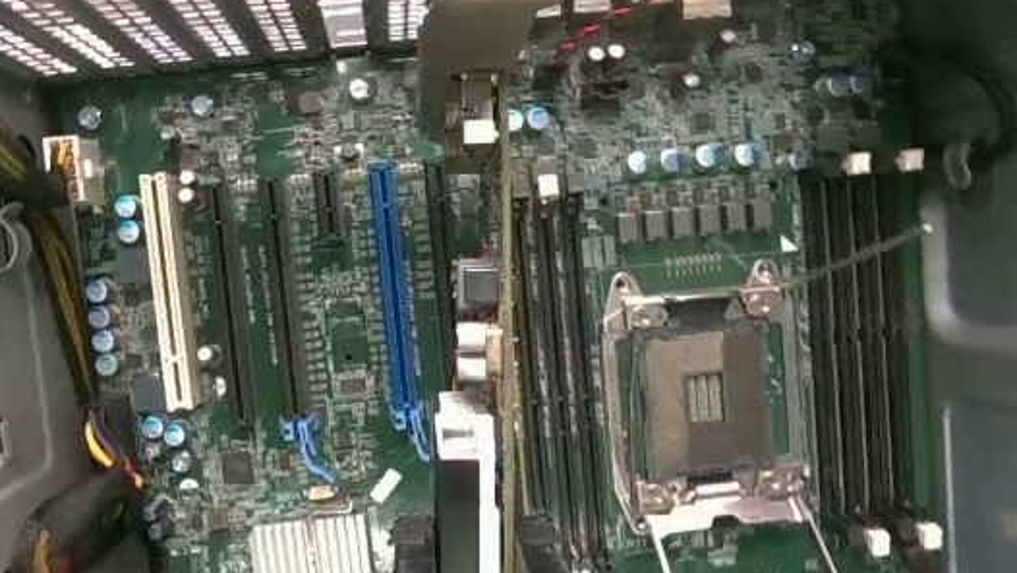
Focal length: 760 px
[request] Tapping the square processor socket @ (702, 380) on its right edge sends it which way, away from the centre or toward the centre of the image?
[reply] toward the centre
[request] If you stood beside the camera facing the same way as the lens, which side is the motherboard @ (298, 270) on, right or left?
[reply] left
